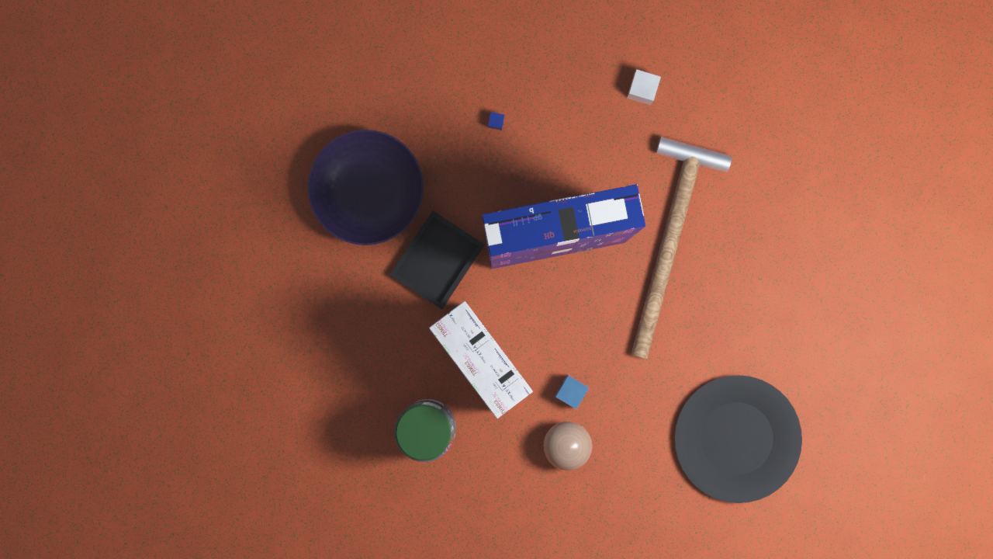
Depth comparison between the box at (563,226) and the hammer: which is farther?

The hammer.

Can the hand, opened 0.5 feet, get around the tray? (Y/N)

Y.

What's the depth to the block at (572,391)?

6.6 feet.

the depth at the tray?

6.7 feet.

